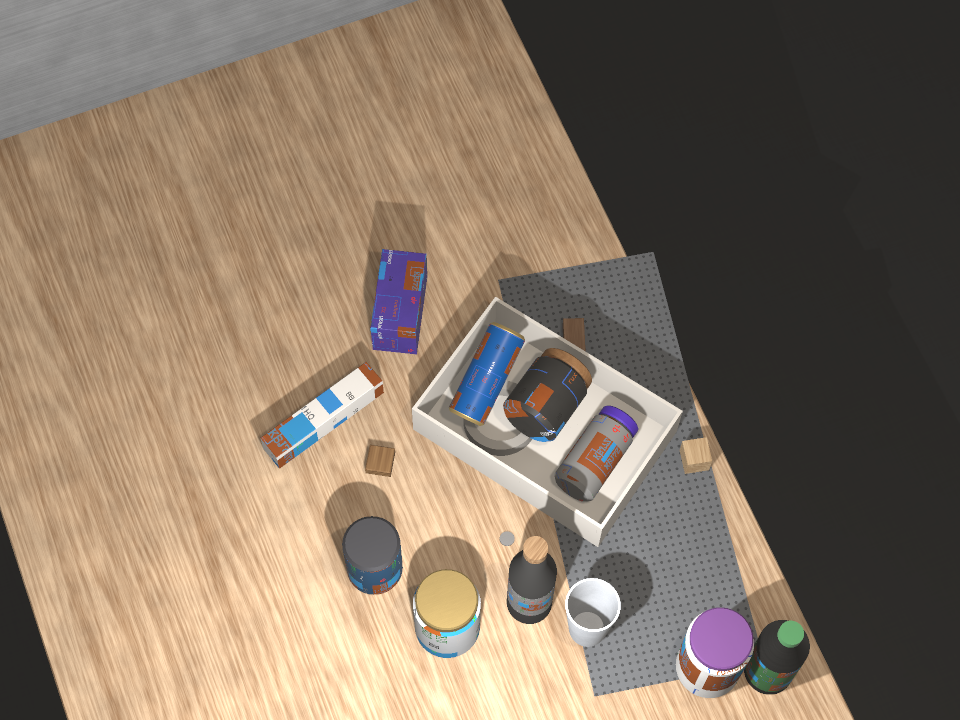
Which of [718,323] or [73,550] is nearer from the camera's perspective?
[73,550]

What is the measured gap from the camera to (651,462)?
8.093 ft

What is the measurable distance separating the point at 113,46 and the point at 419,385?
0.649 metres

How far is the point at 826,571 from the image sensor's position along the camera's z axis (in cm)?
308.5

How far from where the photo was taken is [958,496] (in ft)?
10.302

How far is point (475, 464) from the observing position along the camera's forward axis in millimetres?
2487

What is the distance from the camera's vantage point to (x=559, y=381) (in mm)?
2440

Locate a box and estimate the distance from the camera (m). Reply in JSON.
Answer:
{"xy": [322, 415], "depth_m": 2.486}

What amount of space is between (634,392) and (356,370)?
0.378m

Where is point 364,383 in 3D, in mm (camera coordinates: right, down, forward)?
(-157, 32, 2506)

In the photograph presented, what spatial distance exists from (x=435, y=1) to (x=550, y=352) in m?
0.651

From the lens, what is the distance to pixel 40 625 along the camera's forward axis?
2412mm

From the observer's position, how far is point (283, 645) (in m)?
2.404

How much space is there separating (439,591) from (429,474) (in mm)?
242

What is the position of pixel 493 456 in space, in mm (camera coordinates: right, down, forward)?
(18, 131, 2508)

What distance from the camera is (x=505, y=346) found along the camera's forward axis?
245.6 centimetres

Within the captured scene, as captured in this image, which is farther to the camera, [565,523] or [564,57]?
[564,57]
